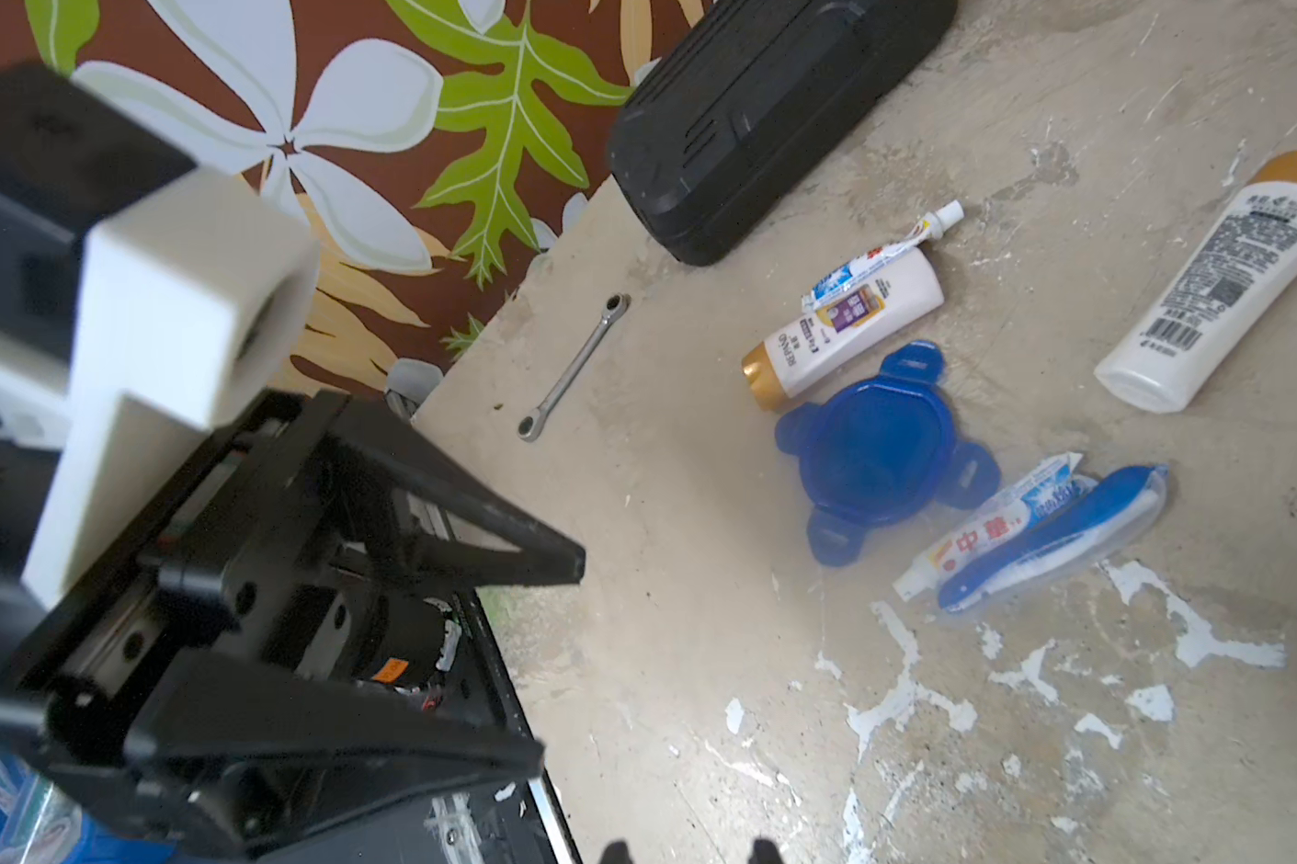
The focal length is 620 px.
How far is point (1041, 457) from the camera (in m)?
0.308
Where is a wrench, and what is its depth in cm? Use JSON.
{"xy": [531, 425], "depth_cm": 52.4}
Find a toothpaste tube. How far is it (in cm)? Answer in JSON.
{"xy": [1046, 490], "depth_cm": 29.0}
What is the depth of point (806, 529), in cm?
36.2
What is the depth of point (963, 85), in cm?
40.3
